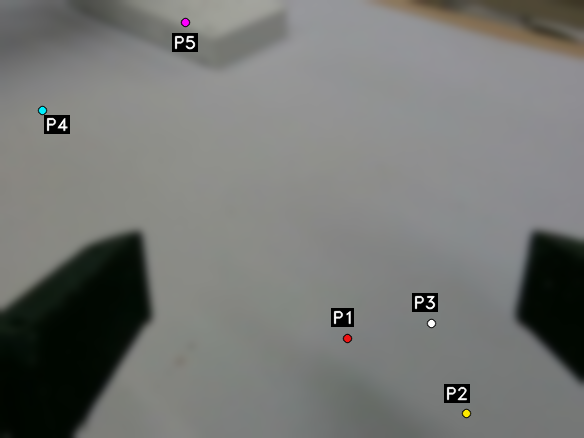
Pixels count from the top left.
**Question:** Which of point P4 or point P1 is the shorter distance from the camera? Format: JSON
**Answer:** {"result": "point P1"}

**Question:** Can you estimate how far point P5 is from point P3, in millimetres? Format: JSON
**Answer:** {"result_mm": 274}

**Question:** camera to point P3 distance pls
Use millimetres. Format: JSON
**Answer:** {"result_mm": 159}

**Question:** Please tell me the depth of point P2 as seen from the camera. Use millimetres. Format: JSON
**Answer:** {"result_mm": 136}

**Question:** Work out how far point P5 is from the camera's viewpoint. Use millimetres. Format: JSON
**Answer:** {"result_mm": 300}

